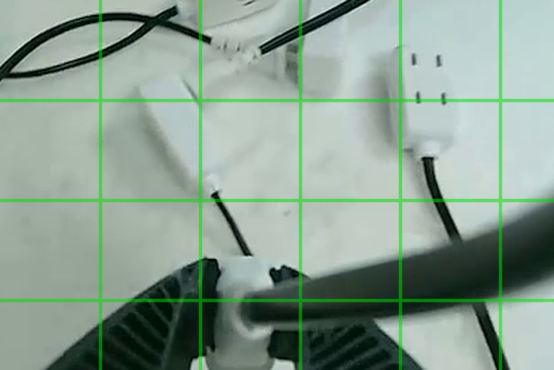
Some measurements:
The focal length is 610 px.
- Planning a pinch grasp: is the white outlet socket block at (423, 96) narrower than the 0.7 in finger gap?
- No
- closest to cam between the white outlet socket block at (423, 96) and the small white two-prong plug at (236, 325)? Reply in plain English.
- The small white two-prong plug is closer to the camera.
